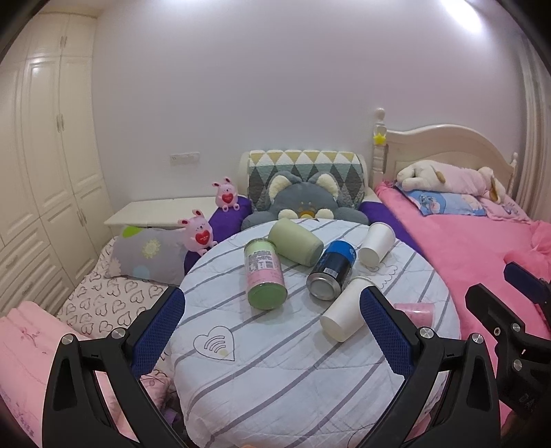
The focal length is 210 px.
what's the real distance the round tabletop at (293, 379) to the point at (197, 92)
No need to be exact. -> 142 cm
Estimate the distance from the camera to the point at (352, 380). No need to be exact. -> 20 cm
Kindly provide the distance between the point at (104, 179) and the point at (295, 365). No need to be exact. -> 202 cm
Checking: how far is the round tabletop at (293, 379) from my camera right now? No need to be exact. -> 22 cm
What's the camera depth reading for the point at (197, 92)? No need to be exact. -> 107 cm
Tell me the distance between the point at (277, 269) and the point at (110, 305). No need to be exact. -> 97 cm
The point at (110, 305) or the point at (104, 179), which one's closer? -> the point at (110, 305)
